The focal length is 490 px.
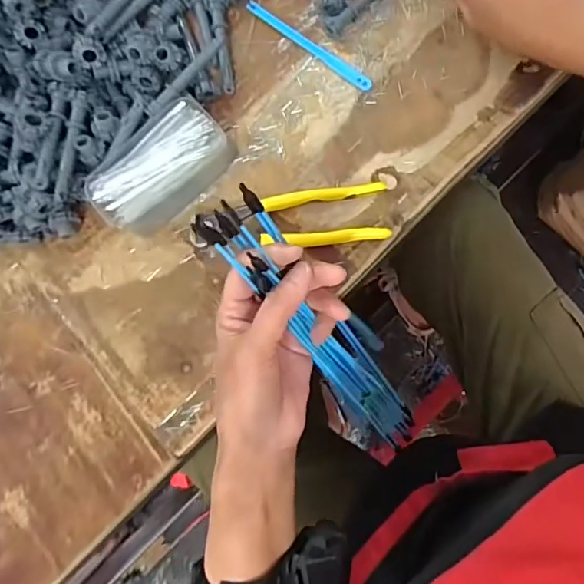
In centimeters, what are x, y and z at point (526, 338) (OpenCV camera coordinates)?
(23.1, 4.2, 45.5)

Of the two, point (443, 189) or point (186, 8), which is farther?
point (186, 8)

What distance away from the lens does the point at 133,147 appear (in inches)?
17.25

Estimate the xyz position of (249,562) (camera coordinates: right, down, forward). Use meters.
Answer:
(-0.021, 0.168, 0.355)

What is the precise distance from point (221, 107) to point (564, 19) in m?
0.300

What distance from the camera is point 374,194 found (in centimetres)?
40.7

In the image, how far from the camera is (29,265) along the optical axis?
0.483 metres

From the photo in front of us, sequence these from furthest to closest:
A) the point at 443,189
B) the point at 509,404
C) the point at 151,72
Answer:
the point at 509,404 > the point at 151,72 > the point at 443,189

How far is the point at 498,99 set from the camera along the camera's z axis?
15.24 inches

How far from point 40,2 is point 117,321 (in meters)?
0.287

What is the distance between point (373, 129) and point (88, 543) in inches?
15.75

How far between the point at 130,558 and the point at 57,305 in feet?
2.917

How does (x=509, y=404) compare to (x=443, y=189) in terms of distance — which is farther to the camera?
(x=509, y=404)

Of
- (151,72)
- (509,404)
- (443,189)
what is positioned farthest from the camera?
(509,404)

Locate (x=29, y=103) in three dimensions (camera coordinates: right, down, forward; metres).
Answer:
(-0.212, -0.163, 0.436)

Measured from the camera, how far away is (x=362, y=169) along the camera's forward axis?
1.356ft

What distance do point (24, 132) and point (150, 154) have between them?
0.097 meters

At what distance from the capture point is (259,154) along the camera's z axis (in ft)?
1.426

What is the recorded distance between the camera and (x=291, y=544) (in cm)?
36.3

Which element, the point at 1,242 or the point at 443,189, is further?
the point at 1,242

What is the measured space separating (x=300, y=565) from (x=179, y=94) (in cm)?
37.4

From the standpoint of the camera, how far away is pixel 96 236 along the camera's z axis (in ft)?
1.537

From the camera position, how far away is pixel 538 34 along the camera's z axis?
309 mm
